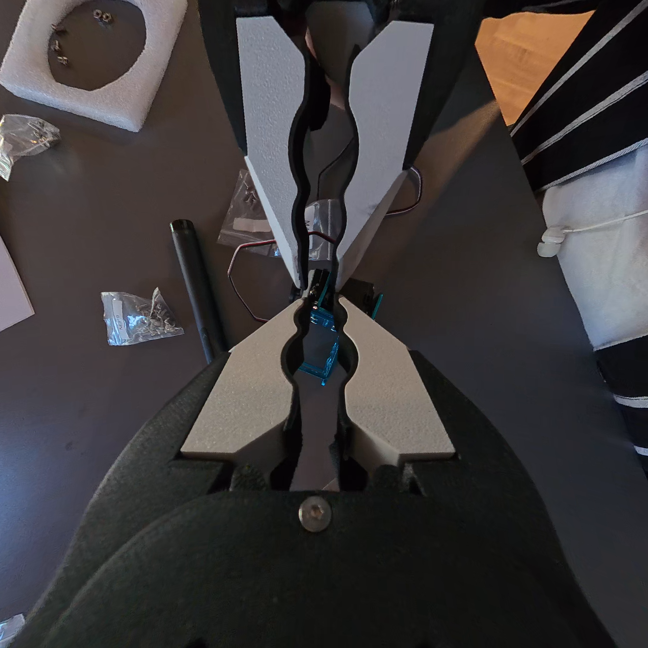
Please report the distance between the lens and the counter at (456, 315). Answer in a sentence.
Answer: The distance between the lens and the counter at (456, 315) is 19.8 centimetres.
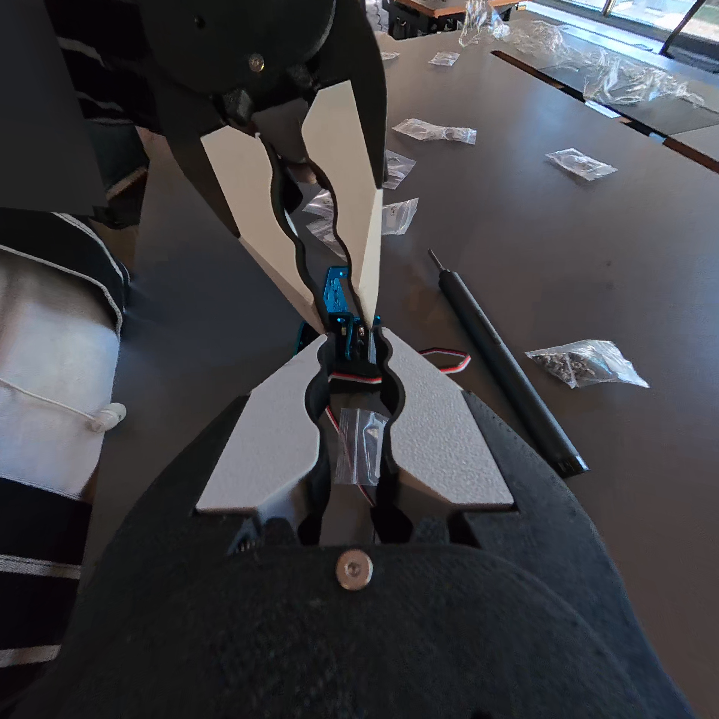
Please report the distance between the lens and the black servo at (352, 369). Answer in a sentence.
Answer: The distance between the lens and the black servo at (352, 369) is 16.1 centimetres.
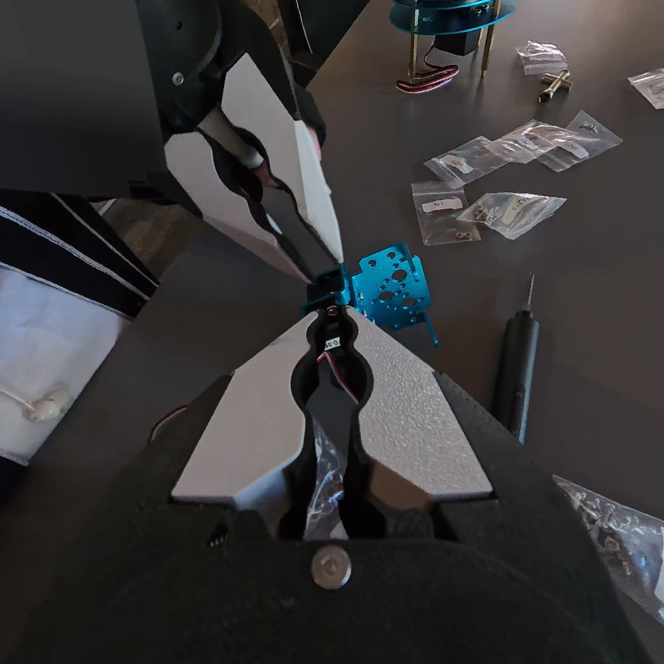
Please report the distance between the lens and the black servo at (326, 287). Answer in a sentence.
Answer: The distance between the lens and the black servo at (326, 287) is 16.5 centimetres.
